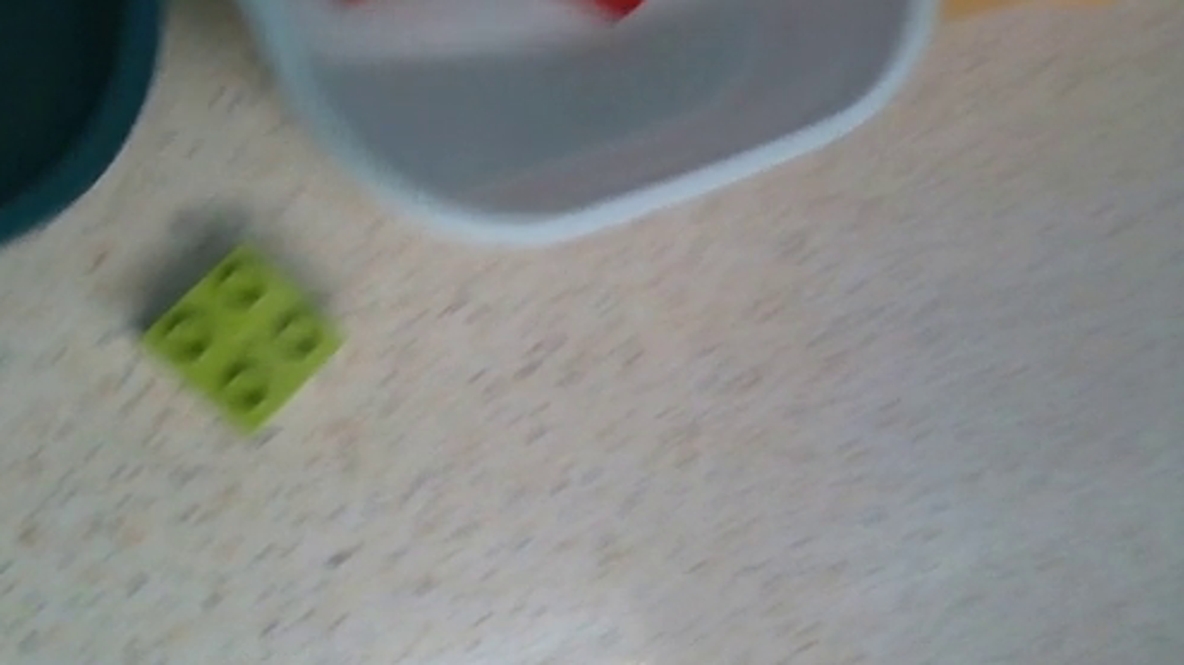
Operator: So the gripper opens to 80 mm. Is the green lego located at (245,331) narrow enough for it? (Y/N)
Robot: Y
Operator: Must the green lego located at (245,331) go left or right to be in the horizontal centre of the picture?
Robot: right
